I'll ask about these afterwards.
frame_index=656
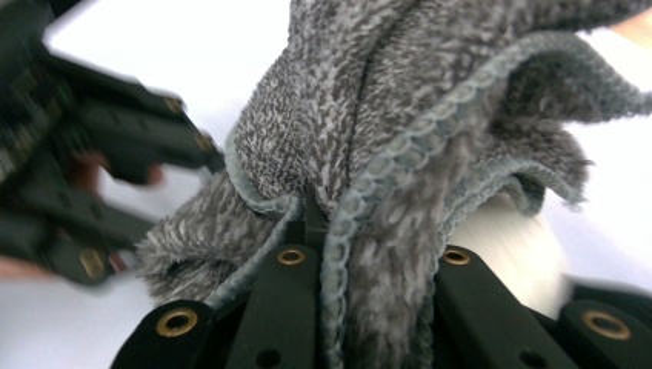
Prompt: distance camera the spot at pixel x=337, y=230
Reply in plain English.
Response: From where the picture was taken, the spot at pixel x=337, y=230 is about 0.068 m away.

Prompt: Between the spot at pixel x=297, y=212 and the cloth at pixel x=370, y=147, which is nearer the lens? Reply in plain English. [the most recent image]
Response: Of the cloth at pixel x=370, y=147 and the spot at pixel x=297, y=212, the one in front from the camera's view is the cloth at pixel x=370, y=147.

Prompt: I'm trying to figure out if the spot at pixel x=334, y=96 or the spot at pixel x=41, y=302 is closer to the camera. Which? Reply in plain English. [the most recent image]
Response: In the comparison between the spot at pixel x=334, y=96 and the spot at pixel x=41, y=302, the closer to the camera is the spot at pixel x=334, y=96.

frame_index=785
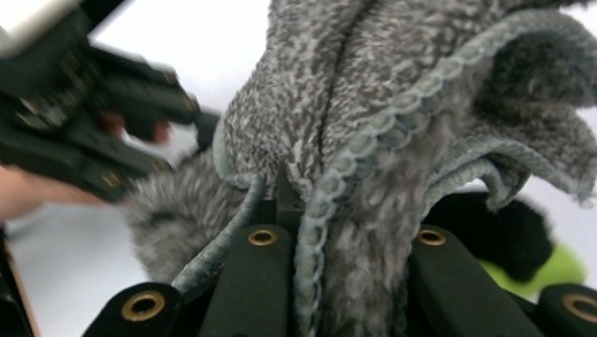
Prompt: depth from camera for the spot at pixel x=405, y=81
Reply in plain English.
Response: The spot at pixel x=405, y=81 appears at a camera distance of 0.066 m.

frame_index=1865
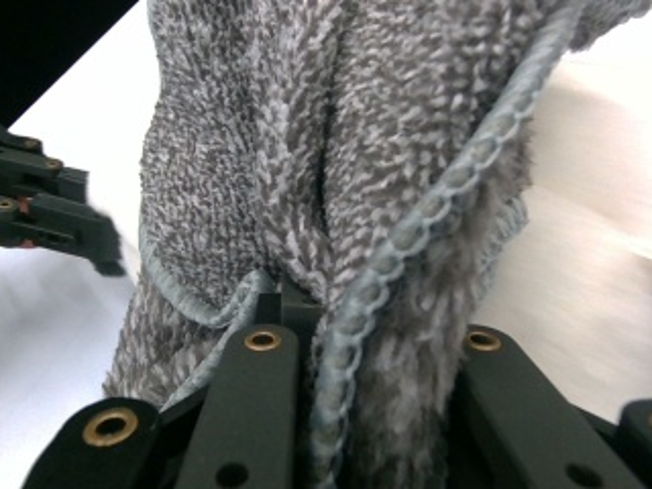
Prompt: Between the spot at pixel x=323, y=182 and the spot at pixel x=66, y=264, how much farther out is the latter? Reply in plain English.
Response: The distance from the camera to the spot at pixel x=66, y=264 exceeds that to the spot at pixel x=323, y=182 by 0.235 m.

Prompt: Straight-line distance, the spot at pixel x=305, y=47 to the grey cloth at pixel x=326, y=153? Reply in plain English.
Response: Straight-line distance, the spot at pixel x=305, y=47 to the grey cloth at pixel x=326, y=153: 0.019 m.

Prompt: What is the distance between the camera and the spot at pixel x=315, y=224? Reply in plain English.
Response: The distance between the lens and the spot at pixel x=315, y=224 is 0.083 m.

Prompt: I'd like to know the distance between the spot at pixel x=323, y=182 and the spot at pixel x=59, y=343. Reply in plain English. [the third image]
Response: The distance of the spot at pixel x=323, y=182 from the spot at pixel x=59, y=343 is about 0.277 m.

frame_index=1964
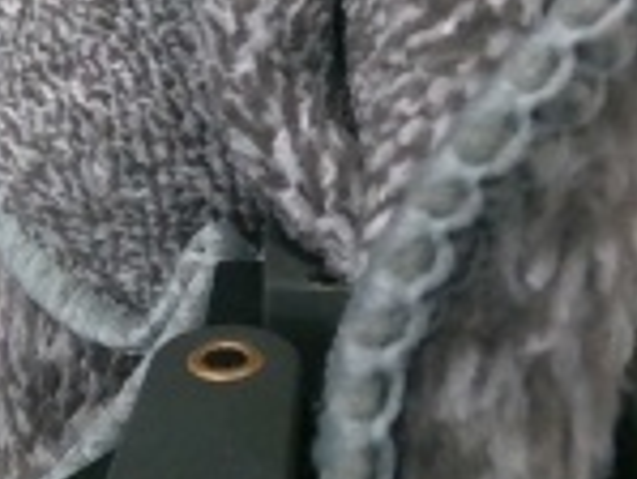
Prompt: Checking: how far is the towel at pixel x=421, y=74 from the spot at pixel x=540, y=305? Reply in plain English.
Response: The towel at pixel x=421, y=74 and the spot at pixel x=540, y=305 sit about 0.020 m from each other.

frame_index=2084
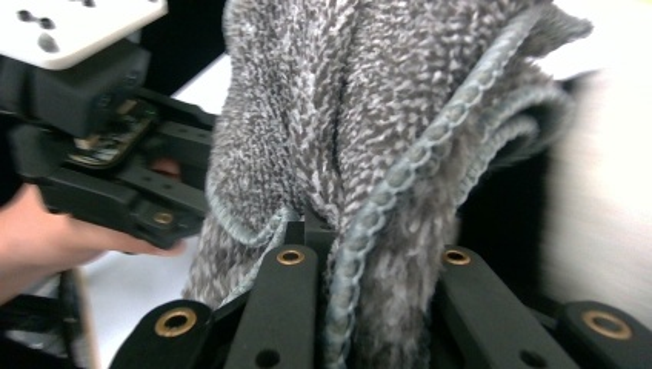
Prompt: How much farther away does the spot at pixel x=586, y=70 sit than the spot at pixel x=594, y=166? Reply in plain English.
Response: Relative to the spot at pixel x=594, y=166, the spot at pixel x=586, y=70 is further back by 0.033 m.

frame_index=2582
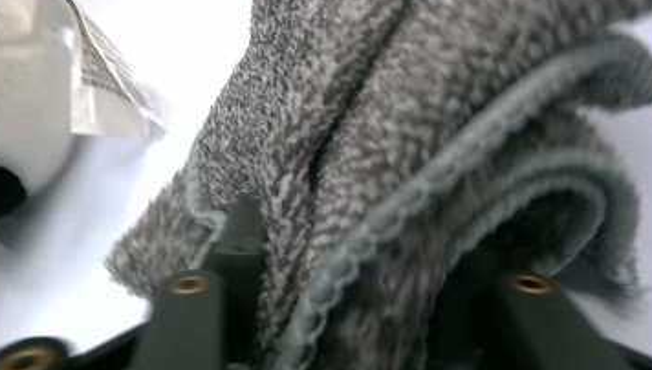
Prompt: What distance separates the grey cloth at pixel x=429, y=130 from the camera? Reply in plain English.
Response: The grey cloth at pixel x=429, y=130 lies at roughly 0.063 m from the camera.

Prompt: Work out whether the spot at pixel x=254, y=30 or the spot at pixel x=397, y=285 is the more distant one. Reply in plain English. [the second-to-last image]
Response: Looking at the spot at pixel x=254, y=30 and the spot at pixel x=397, y=285, the one further back is the spot at pixel x=254, y=30.

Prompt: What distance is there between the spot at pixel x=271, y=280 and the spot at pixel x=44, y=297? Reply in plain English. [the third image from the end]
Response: The spot at pixel x=271, y=280 and the spot at pixel x=44, y=297 are 0.045 m apart.

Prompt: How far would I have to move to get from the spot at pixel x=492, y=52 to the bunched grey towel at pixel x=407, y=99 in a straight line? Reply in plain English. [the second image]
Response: The distance separating the spot at pixel x=492, y=52 and the bunched grey towel at pixel x=407, y=99 is roughly 0.018 m.

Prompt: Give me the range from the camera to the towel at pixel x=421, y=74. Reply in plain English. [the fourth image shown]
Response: Looking through the camera, the towel at pixel x=421, y=74 is about 0.072 m away.

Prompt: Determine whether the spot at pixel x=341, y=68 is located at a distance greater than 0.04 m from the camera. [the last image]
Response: Yes

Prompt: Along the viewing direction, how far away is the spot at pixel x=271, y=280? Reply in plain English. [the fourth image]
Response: From the lens, the spot at pixel x=271, y=280 is about 0.086 m away.

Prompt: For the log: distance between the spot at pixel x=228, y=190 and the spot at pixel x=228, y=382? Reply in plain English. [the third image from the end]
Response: The straight-line distance between the spot at pixel x=228, y=190 and the spot at pixel x=228, y=382 is 0.031 m.

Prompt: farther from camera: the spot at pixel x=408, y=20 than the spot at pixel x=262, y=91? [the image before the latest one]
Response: No

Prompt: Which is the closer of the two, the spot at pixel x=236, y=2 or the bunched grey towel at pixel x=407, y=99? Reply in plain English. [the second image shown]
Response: From the camera's viewpoint, the closer of the spot at pixel x=236, y=2 and the bunched grey towel at pixel x=407, y=99 is the bunched grey towel at pixel x=407, y=99.

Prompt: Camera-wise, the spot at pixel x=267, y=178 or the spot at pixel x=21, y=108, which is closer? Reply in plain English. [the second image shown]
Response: For the spot at pixel x=267, y=178 versus the spot at pixel x=21, y=108, closer to the camera is the spot at pixel x=267, y=178.

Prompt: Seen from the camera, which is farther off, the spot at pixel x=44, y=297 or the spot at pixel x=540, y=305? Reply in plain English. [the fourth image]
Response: Of the spot at pixel x=44, y=297 and the spot at pixel x=540, y=305, the more remote from the camera is the spot at pixel x=44, y=297.

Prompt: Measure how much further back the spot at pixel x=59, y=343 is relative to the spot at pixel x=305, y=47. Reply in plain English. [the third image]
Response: Along the optical axis, the spot at pixel x=59, y=343 is offset behind the spot at pixel x=305, y=47 by 0.205 m.

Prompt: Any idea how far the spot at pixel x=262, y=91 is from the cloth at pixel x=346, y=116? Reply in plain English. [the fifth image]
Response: The estimated distance from the cloth at pixel x=346, y=116 to the spot at pixel x=262, y=91 is 0.034 m.

